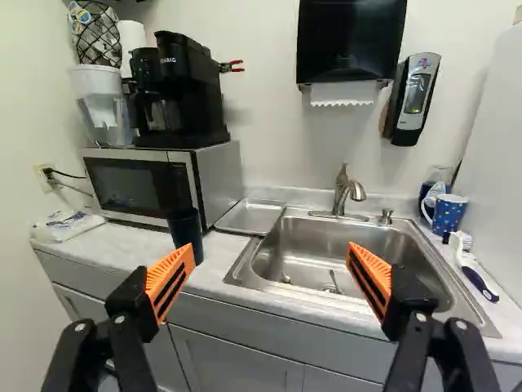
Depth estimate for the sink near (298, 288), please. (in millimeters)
508 mm
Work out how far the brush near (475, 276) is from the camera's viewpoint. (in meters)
0.499 m
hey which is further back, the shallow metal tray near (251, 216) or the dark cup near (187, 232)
the shallow metal tray
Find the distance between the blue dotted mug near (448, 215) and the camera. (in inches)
26.8 in
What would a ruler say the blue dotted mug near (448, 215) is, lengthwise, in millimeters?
161 mm
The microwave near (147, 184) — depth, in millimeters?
690 mm
